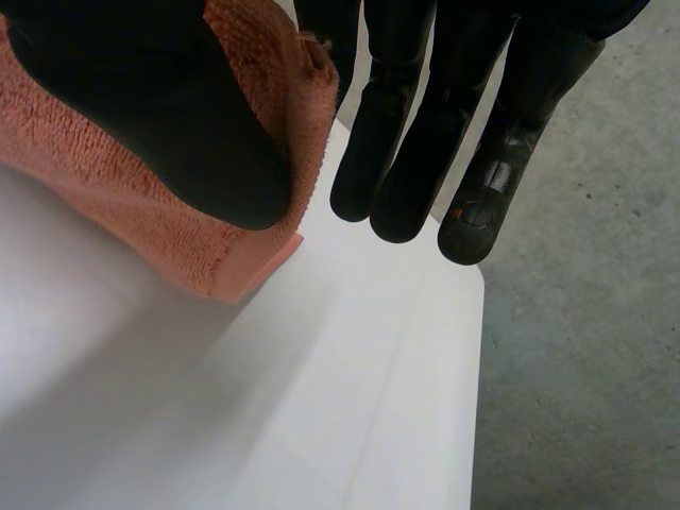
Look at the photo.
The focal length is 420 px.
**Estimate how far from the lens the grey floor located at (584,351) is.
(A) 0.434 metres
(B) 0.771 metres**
B

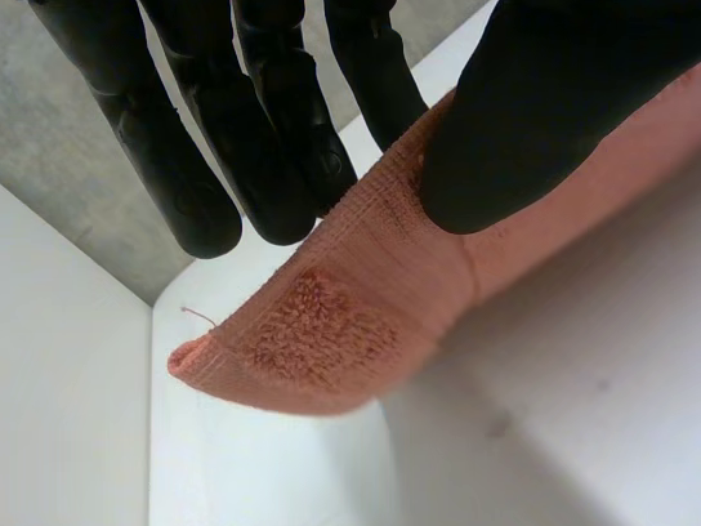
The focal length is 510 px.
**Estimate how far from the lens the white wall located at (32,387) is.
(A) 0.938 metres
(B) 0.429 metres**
B

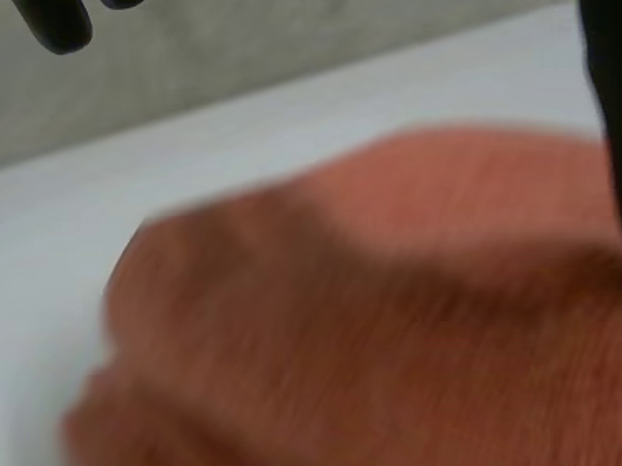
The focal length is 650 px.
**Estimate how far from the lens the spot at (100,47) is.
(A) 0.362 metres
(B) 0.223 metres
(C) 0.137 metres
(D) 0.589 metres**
D

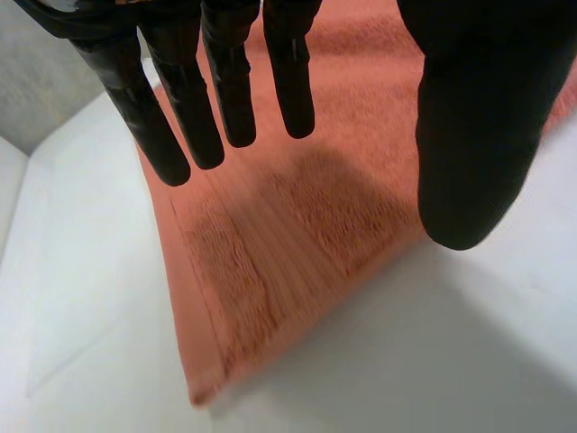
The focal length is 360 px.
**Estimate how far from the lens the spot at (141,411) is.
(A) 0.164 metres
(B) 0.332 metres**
A

